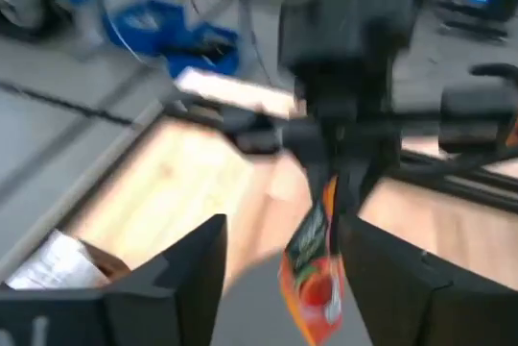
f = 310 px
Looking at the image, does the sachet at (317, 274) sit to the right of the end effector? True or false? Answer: True.
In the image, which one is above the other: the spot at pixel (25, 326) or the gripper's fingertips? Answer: The gripper's fingertips appear above the spot at pixel (25, 326) in the image.
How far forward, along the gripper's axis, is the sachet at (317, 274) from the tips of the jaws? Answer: It's 4.0 centimeters.
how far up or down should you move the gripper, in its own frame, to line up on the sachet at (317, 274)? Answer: Move 4.9 centimeters down.
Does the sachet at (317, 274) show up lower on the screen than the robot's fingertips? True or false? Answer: True.
